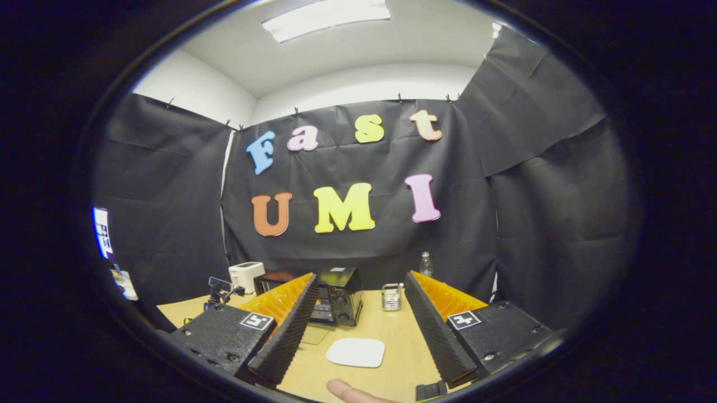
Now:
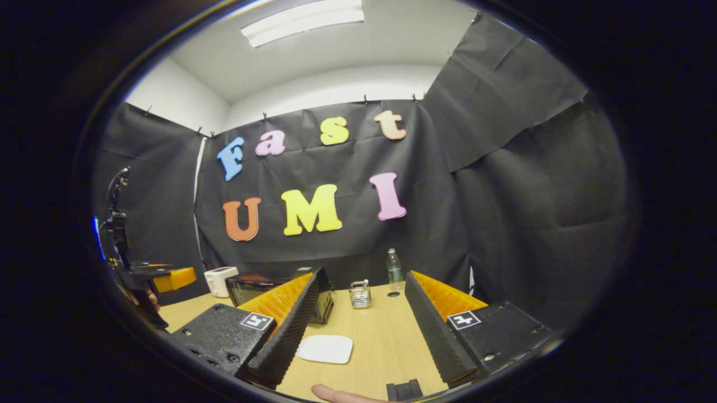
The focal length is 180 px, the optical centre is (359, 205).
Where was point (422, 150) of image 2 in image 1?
[457, 153]
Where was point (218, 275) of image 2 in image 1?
[243, 271]
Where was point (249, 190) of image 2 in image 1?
[280, 185]
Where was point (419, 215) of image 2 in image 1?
[452, 218]
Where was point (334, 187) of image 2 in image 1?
[368, 186]
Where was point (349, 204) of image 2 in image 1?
[384, 203]
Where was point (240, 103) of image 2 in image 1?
[268, 97]
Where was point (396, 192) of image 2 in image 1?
[431, 195]
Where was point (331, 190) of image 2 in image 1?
[365, 189]
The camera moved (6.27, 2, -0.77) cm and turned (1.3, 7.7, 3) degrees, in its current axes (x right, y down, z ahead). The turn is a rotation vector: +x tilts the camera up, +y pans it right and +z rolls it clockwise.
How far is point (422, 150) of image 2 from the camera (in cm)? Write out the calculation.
In image 1: (457, 153)
Lens distortion: too large to triangulate
Estimated depth ≈ 109.5 cm
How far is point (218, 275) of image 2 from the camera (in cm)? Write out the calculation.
In image 1: (243, 271)
Lens distortion: too large to triangulate
Estimated depth ≈ 64.3 cm
